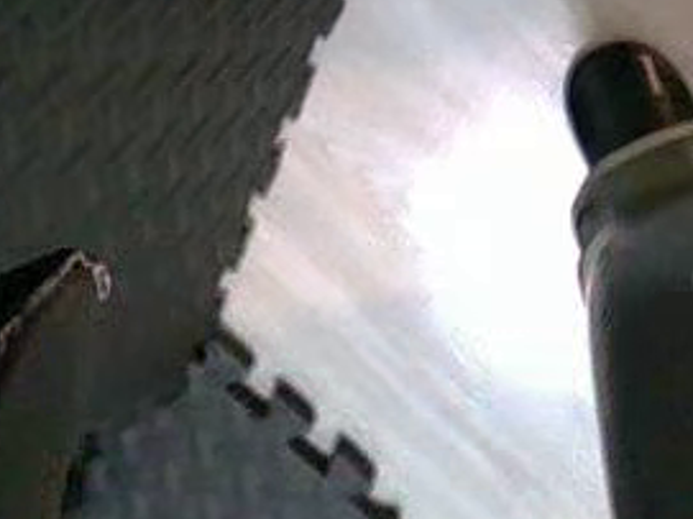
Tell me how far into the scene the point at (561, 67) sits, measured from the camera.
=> 620 millimetres
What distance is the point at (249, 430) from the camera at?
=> 734 millimetres
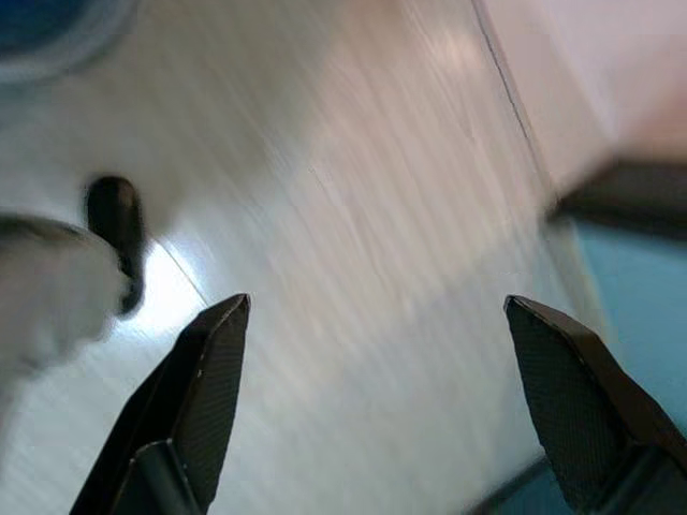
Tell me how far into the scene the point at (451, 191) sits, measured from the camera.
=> 724 millimetres
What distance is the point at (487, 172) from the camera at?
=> 739 millimetres
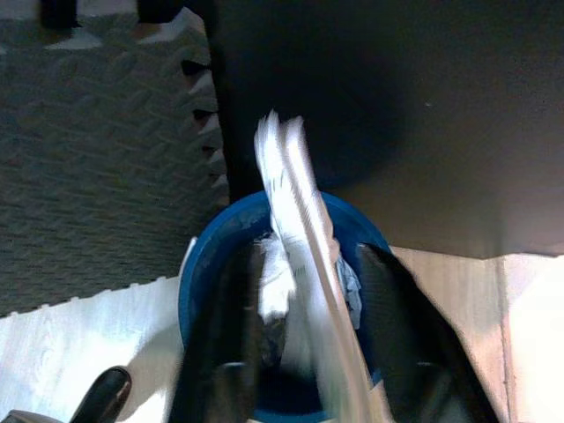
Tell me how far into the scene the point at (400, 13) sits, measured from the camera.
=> 226 millimetres
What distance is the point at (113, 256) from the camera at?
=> 551 millimetres
